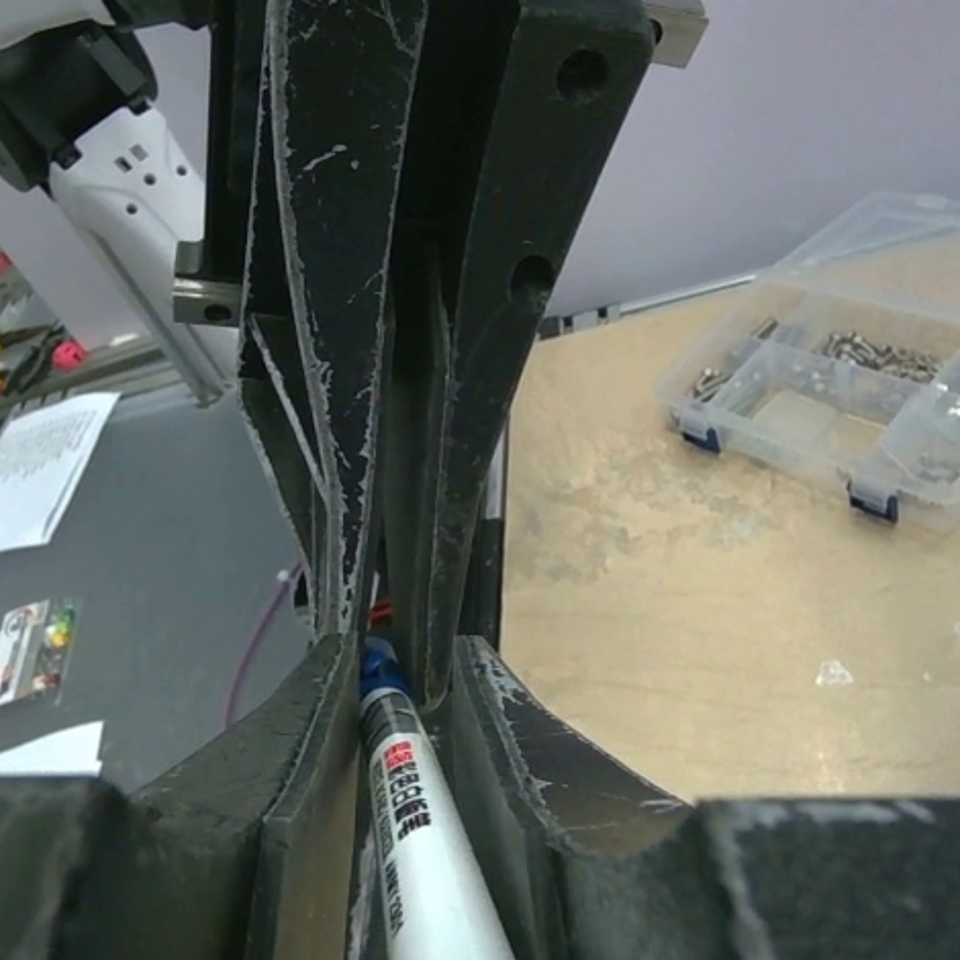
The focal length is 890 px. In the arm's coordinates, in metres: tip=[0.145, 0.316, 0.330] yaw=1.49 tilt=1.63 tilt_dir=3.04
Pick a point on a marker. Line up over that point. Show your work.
Marker: at (444, 924)
Going straight down, the gripper lands: below the image
Error right in the image ≈ 0.019 m
Error up in the image ≈ -0.060 m, ignoring height (the point only appears above the landing spot because of the viewpoint)
Image right, in the arm's axes = (cos(yaw), sin(yaw)) = (cos(1.49), sin(1.49)) = (0.081, 0.997)
Image up, in the arm's axes = (-sin(yaw), cos(yaw)) = (-0.997, 0.081)
Move = error right × image right + error up × image up = 0.019 × (0.081, 0.997) + (-0.060) × (-0.997, 0.081) = (0.061, 0.014) m
Target = tip + move = (0.145, 0.316) + (0.061, 0.014) = (0.206, 0.330) m
Length of the move = √(0.061² + 0.014²) = 0.063 m
Lined up already (within 0.02 m)? 0.063 ≥ 0.02, so no
